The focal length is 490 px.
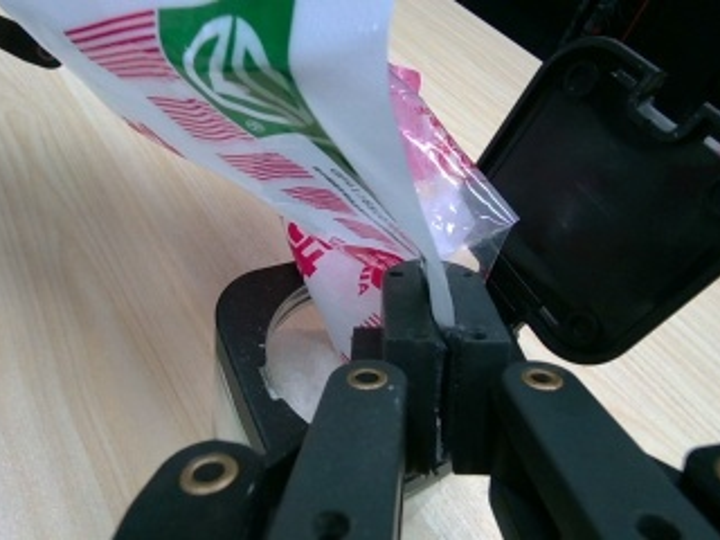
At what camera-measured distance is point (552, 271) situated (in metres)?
0.142

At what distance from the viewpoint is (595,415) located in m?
0.062

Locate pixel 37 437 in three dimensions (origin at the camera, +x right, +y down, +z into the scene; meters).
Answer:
(-0.116, 0.061, 0.181)

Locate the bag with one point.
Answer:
(280, 91)

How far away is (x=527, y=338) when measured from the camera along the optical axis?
26.8 cm

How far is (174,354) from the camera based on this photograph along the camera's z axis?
0.215m

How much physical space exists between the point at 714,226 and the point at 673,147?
0.021m

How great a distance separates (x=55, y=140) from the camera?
0.285 metres

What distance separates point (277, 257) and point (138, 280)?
6.8cm

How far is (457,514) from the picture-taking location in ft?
0.642

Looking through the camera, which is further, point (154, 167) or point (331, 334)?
point (154, 167)

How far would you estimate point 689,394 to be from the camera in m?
0.269

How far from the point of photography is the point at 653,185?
117 millimetres

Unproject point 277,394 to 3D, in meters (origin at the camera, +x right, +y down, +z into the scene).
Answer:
(-0.021, 0.032, 0.125)

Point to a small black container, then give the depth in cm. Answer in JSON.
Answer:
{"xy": [246, 338], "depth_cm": 13.4}

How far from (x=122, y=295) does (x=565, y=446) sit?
0.217 m

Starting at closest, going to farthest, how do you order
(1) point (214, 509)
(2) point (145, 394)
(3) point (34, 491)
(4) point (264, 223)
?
(1) point (214, 509), (3) point (34, 491), (2) point (145, 394), (4) point (264, 223)

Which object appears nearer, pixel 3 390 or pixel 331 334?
pixel 331 334

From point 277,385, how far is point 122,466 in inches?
3.72
